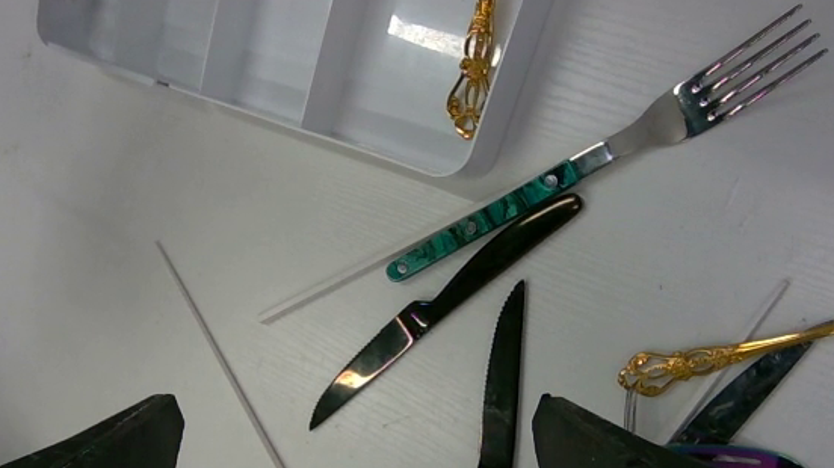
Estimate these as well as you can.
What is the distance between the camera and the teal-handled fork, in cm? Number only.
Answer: 25.2
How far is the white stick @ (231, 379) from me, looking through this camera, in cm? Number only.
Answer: 42.6
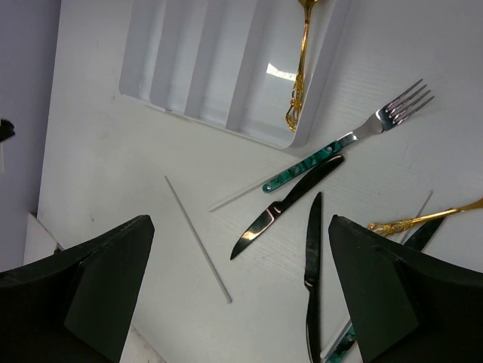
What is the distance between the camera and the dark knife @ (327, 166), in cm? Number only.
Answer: 34.3
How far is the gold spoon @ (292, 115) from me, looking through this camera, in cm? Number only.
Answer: 36.4
